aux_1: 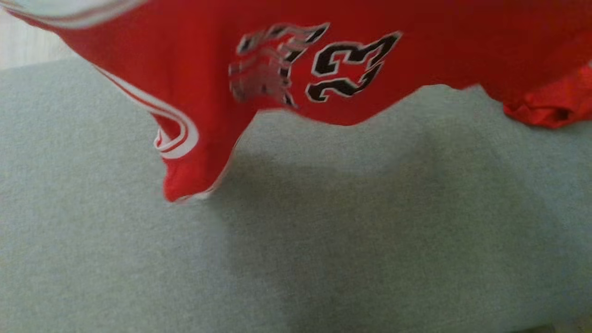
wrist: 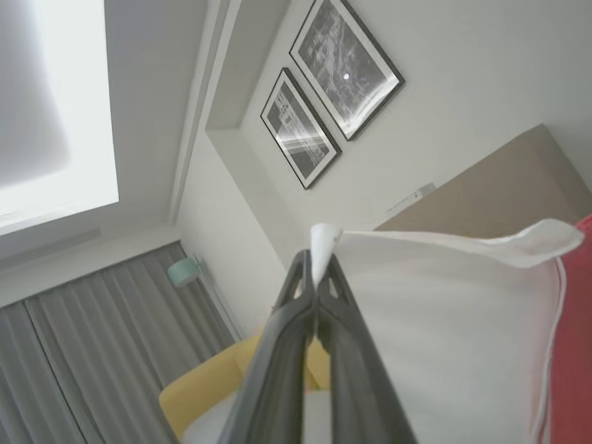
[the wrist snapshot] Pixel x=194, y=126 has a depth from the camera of 230 centimeters.
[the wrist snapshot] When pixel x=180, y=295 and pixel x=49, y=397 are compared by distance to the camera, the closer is pixel x=49, y=397.
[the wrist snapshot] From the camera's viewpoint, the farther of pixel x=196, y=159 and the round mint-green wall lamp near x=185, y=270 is the round mint-green wall lamp near x=185, y=270.
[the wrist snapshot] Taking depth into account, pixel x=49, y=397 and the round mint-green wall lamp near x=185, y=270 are 154 centimeters apart.
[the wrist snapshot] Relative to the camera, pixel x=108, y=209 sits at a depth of 285 centimeters.
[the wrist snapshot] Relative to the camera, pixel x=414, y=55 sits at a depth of 120 centimeters.
